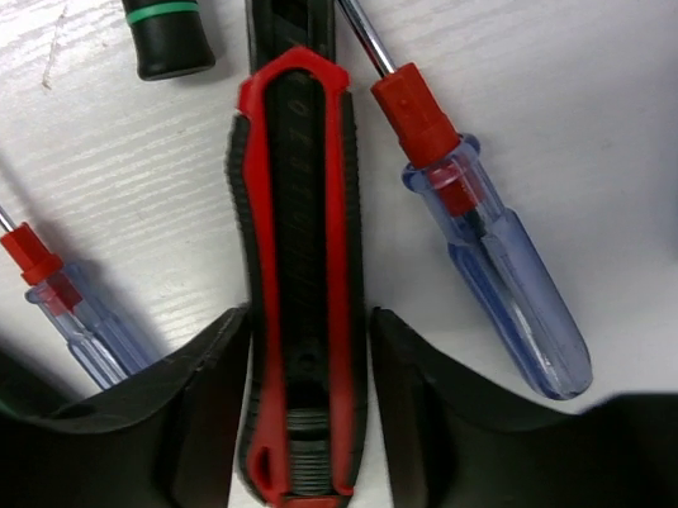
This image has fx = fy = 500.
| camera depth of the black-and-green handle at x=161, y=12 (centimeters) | 10.5 |
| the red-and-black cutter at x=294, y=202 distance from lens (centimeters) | 12.2 |
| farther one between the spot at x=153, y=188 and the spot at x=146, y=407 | spot at x=153, y=188 |
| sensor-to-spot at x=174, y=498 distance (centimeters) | 5.9 |
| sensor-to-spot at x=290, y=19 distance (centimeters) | 11.5 |
